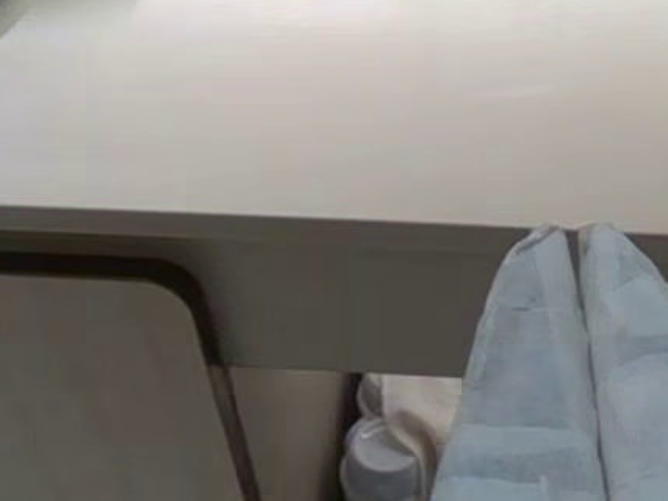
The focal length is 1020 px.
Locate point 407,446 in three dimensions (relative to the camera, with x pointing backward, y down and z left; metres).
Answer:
(-0.738, 0.143, -0.054)

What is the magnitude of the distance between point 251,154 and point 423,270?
0.317 ft

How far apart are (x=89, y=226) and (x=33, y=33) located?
0.569 feet

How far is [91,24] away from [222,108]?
122 mm

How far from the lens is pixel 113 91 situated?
1.753 feet

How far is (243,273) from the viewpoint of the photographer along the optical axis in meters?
0.472

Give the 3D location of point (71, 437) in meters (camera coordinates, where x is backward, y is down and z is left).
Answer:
(-0.559, 0.099, 0.136)

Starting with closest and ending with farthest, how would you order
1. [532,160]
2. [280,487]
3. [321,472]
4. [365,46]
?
[532,160]
[365,46]
[280,487]
[321,472]

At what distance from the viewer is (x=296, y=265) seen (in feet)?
1.517

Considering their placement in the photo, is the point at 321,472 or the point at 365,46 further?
the point at 321,472

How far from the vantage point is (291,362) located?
513 mm

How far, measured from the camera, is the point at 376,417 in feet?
2.492

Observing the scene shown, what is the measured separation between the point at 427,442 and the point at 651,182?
13.64 inches

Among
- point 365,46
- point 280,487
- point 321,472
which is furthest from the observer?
point 321,472

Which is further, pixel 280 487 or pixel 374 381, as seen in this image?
pixel 374 381

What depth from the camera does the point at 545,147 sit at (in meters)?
0.464

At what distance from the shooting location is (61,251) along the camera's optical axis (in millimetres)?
484

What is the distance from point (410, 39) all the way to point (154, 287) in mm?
192

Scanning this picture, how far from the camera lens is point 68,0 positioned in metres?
0.617

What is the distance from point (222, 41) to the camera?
0.564 m

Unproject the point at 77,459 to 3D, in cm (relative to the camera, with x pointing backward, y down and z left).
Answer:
(-57.2, 11.3, 13.6)

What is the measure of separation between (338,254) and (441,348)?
0.071 meters
